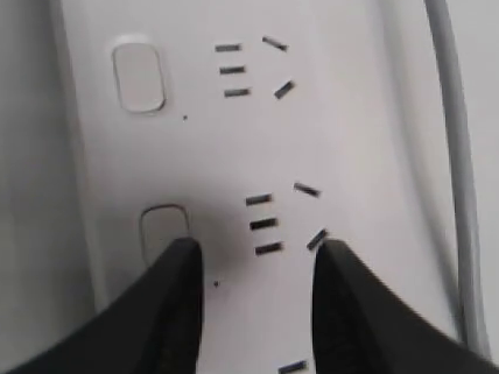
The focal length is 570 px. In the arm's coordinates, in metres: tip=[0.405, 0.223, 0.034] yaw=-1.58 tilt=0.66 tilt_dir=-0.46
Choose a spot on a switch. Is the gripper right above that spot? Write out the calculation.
Switch: at (159, 225)
Going straight down, the gripper lands at: (226, 305)
Gap right in the image ~ -0.018 m
Gap up in the image ~ 0.019 m
Image right, in the arm's axes = (cos(yaw), sin(yaw)) = (cos(-1.58), sin(-1.58)) = (-0.009, -1.000)
Image up, in the arm's axes = (-sin(yaw), cos(yaw)) = (1.000, -0.009)
Move = gap right * image right + gap up * image up = -0.018 * (-0.009, -1.000) + 0.019 * (1.000, -0.009) = (0.019, 0.018) m
New position = tip + move = (0.405, 0.223) + (0.019, 0.018) = (0.424, 0.241) m
Length of the move = sqrt(0.019**2 + 0.018**2) = 0.026 m
Lined up (within 0.02 m)? 0.026 >= 0.02, so no
